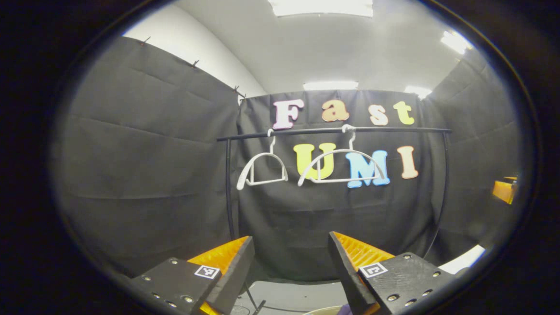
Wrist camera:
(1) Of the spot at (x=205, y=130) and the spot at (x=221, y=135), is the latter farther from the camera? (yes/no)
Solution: Yes
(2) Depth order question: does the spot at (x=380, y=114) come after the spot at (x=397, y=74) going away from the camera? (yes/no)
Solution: No
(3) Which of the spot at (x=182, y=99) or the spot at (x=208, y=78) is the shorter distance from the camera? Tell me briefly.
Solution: That's the spot at (x=182, y=99).
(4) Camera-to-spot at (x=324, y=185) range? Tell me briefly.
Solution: 1.059 meters from the camera.
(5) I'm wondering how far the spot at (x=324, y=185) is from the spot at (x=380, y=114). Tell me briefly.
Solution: approx 0.861 meters
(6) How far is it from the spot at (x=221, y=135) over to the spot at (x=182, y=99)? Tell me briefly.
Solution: Roughly 0.497 meters.
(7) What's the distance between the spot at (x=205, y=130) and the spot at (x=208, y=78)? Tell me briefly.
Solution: 0.551 meters
